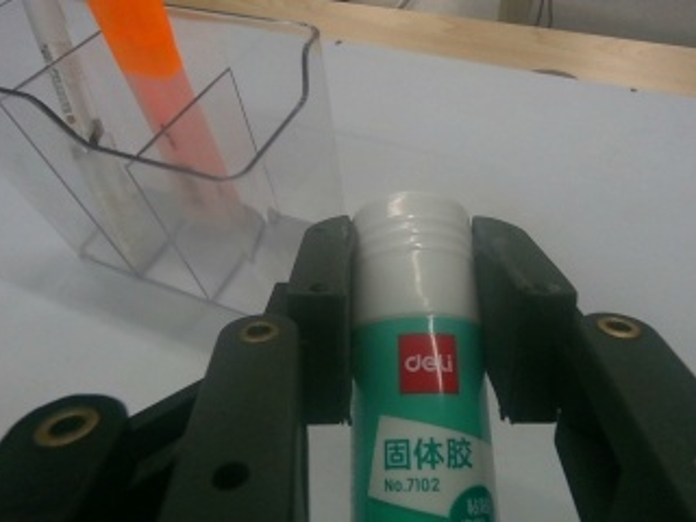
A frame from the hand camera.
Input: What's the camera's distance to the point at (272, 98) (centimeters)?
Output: 18.4 cm
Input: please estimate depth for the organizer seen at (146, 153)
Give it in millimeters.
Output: 157 mm
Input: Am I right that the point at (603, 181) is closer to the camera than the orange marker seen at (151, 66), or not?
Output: no
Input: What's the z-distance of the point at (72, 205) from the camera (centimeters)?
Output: 19.3 cm
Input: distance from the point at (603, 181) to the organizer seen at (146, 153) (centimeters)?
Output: 21.4 cm
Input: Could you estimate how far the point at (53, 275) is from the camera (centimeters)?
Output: 23.6 cm
